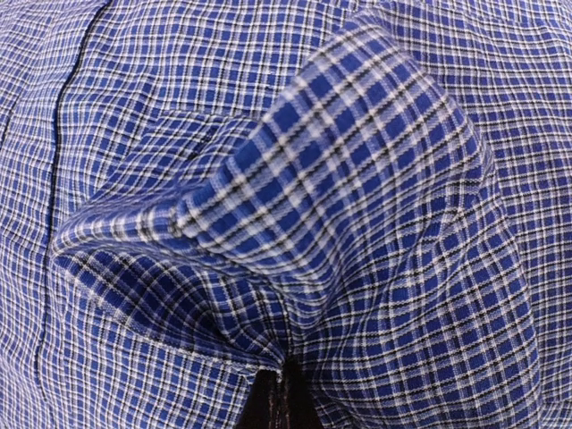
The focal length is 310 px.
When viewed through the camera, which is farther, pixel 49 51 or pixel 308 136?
pixel 49 51

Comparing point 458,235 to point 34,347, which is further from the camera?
point 34,347

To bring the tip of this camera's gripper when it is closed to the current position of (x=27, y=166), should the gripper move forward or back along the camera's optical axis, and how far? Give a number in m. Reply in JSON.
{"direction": "forward", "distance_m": 0.021}

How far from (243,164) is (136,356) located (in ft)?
0.30

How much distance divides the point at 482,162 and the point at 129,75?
141 millimetres

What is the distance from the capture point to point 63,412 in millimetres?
105

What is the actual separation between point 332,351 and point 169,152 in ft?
0.30

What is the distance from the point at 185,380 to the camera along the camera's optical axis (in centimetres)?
9.8

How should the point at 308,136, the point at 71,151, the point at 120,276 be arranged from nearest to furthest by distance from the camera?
the point at 308,136
the point at 120,276
the point at 71,151

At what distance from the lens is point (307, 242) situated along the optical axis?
0.237ft

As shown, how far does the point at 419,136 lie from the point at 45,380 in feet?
0.63

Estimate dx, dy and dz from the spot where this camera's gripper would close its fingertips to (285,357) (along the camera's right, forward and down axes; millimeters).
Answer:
(2, -5, -7)

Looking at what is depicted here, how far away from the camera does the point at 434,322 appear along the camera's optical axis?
8.7 cm

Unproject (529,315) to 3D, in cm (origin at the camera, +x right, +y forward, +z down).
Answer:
(8.7, 7.7, 3.5)

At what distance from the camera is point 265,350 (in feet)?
0.31

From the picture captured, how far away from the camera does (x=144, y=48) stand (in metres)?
0.11

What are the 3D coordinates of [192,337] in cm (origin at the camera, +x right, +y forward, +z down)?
(-2.8, 9.2, 4.0)

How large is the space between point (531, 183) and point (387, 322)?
0.08m

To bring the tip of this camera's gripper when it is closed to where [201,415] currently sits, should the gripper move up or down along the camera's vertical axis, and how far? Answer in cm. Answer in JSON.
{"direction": "down", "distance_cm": 2.3}

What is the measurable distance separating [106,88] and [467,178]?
5.73 inches

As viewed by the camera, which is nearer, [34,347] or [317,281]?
[317,281]

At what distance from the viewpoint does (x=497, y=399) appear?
2.95 inches

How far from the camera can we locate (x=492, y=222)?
0.09m

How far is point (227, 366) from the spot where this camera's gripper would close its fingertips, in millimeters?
18

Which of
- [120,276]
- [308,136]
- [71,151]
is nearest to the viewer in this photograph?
[308,136]

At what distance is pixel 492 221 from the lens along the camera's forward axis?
88mm

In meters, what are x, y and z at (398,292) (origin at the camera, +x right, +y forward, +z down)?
(0.038, 0.090, 0.025)
